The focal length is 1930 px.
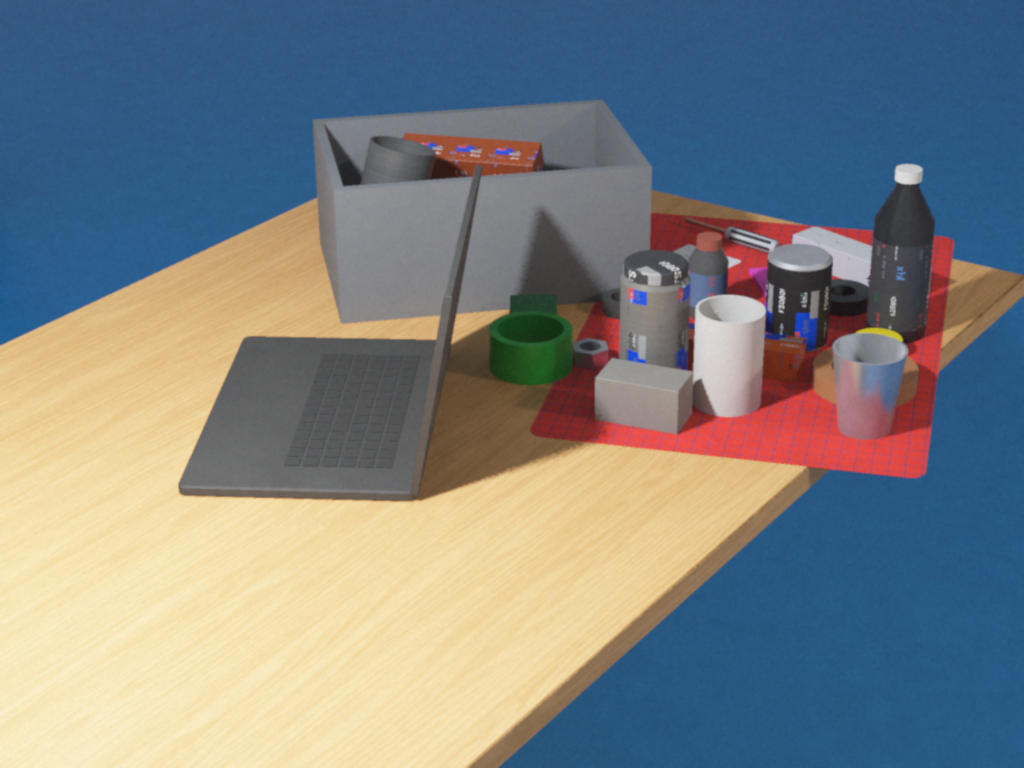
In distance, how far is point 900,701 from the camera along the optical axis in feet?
9.88

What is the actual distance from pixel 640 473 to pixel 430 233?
466mm

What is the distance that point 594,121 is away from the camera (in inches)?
99.55

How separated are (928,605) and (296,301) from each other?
1388 millimetres

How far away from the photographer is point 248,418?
2.07m

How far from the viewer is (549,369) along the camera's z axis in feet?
7.09

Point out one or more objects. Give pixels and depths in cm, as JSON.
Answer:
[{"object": "screwdriver", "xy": [741, 237], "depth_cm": 251.2}, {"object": "bottle", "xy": [707, 269], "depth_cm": 228.4}]

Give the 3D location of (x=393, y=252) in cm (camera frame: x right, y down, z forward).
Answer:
(-14.0, -15.6, 228.8)

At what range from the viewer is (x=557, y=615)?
174.9 cm

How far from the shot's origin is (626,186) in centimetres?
230.7

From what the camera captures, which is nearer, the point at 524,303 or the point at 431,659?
the point at 431,659

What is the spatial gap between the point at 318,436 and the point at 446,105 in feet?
12.18

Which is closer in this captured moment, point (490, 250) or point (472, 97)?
point (490, 250)

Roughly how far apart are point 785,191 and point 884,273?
2810 millimetres

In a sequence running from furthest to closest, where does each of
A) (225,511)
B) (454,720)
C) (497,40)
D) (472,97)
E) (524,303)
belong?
(497,40), (472,97), (524,303), (225,511), (454,720)

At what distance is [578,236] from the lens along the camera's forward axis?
2.32 m

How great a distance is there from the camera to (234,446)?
201.8cm

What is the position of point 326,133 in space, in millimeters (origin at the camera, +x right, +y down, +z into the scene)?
(-232, -314, 2421)
